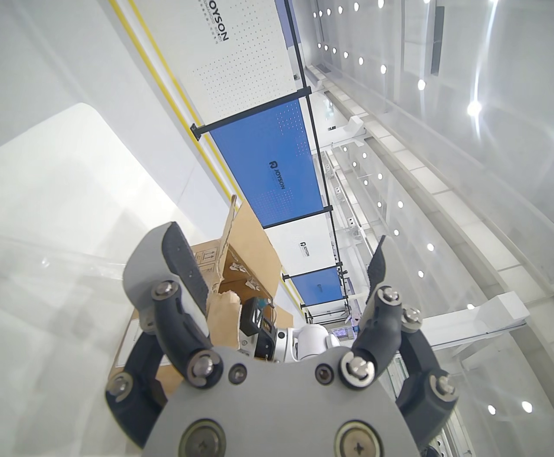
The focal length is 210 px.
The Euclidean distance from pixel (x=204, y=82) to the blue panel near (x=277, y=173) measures 1131mm.
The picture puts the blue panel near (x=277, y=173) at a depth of 2465mm.
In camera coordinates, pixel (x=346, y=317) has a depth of 5133mm.
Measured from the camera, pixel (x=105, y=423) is 260mm away.
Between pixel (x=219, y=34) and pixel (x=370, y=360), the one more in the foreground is pixel (x=370, y=360).
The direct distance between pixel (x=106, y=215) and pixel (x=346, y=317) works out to 5623mm.
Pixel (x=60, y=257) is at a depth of 273mm.
